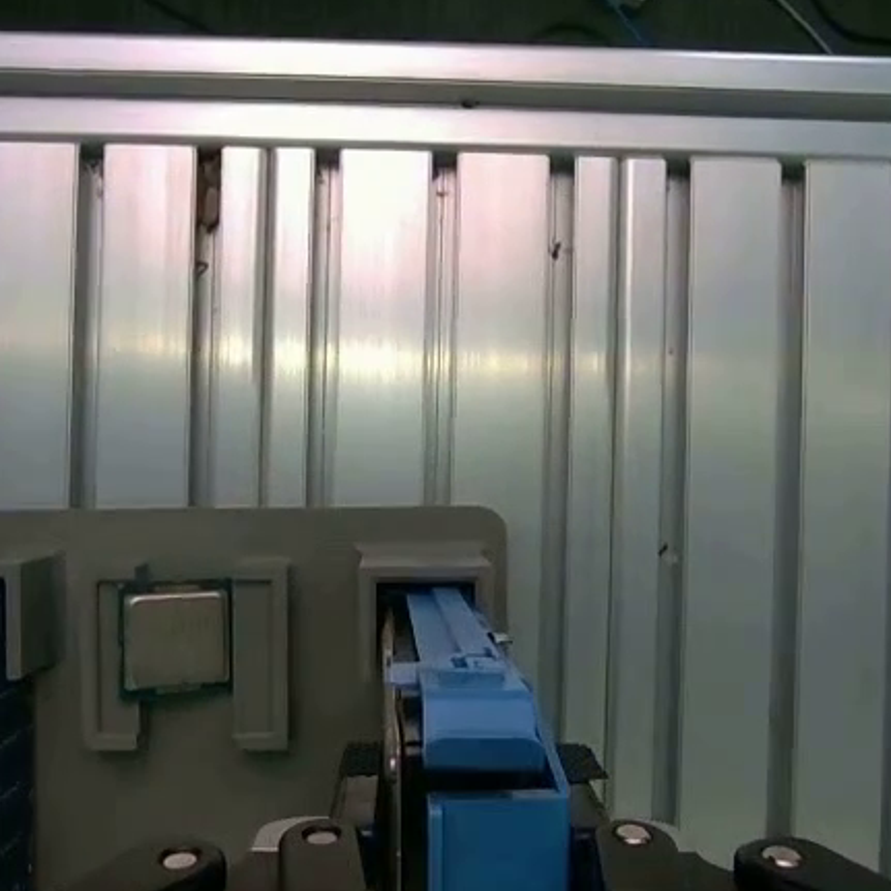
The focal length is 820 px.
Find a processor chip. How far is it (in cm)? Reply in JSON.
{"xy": [174, 641], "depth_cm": 25.7}
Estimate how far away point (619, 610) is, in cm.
27.6
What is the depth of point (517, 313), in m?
0.277
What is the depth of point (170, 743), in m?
0.266
